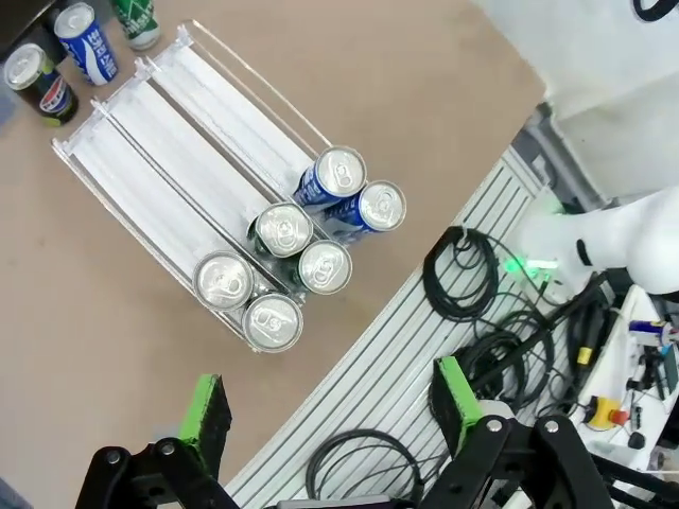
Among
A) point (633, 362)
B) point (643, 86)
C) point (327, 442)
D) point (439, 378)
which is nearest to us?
point (439, 378)

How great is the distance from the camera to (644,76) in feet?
3.67

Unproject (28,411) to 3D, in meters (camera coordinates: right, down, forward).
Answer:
(-0.437, 0.217, 0.384)

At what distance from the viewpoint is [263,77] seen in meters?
0.49

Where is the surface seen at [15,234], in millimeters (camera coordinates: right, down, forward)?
(-432, -32, 386)

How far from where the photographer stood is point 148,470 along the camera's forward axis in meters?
0.08

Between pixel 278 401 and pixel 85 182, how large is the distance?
38.5 centimetres

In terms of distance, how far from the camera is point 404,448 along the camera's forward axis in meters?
0.68

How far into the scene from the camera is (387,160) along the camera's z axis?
0.53 metres

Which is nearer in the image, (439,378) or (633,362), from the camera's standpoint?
(439,378)

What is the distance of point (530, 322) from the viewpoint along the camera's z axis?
0.77 meters

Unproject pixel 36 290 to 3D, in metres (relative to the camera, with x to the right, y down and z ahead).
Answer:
(-0.396, 0.042, 0.396)

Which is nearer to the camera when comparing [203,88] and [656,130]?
[203,88]

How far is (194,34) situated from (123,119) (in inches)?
6.32

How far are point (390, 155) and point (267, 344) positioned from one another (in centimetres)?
32.9

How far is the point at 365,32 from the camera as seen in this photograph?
53.2cm

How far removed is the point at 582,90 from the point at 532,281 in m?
1.33

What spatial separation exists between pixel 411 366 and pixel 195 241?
45.4cm

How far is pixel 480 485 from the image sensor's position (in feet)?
0.25

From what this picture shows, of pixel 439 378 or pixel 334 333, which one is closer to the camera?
pixel 439 378

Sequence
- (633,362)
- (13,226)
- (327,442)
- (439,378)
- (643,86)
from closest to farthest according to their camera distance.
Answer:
1. (439,378)
2. (13,226)
3. (327,442)
4. (633,362)
5. (643,86)

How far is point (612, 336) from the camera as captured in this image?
2.594 ft

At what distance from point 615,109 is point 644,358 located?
1.22 meters
